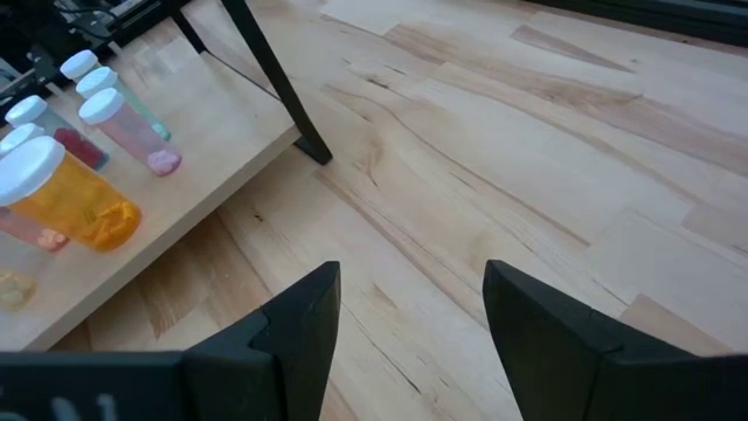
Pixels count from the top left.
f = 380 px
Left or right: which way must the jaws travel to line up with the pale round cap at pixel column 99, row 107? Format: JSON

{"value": "left"}

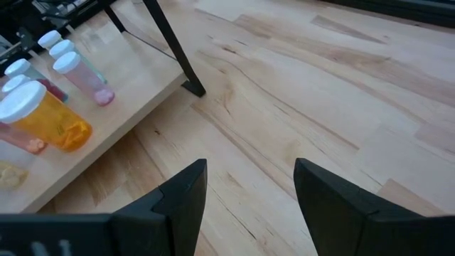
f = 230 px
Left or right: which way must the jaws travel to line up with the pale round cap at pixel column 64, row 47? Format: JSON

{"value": "left"}

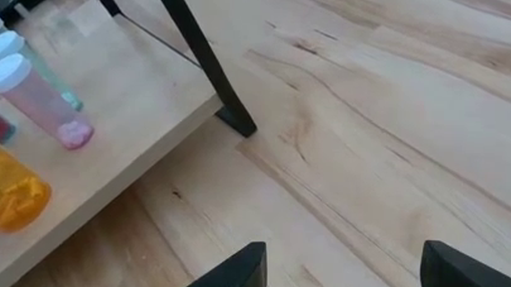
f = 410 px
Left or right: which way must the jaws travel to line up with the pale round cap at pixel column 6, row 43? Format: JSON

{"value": "left"}

